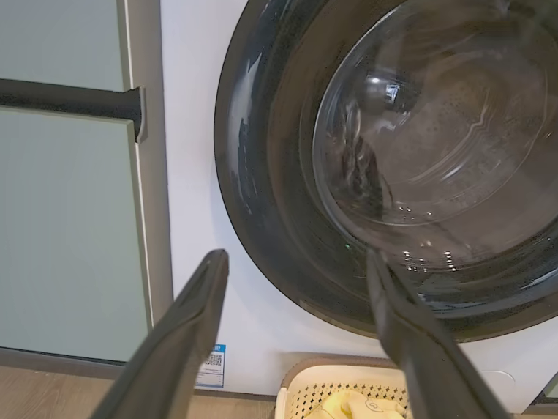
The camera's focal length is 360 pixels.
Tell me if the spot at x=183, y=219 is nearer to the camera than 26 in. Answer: yes
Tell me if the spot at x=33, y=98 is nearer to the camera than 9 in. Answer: no
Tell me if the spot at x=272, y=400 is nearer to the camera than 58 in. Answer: yes
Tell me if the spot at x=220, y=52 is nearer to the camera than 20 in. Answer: yes
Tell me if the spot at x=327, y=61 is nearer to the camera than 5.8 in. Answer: no
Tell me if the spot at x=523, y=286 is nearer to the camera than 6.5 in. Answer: no
